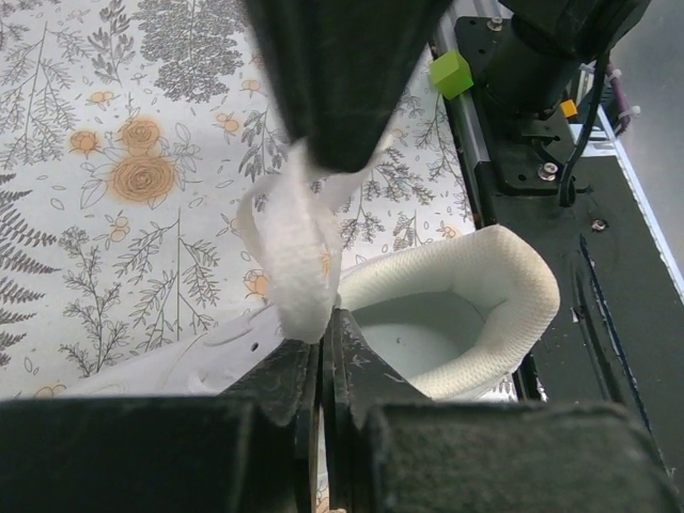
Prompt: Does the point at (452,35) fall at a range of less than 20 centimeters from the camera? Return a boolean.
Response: false

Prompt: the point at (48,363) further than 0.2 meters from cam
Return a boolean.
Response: true

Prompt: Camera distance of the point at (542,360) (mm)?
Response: 287 millimeters

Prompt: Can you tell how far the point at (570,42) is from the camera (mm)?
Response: 287 millimeters

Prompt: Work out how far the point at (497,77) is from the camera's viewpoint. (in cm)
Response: 36 centimeters

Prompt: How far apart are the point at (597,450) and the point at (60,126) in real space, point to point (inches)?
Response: 16 inches

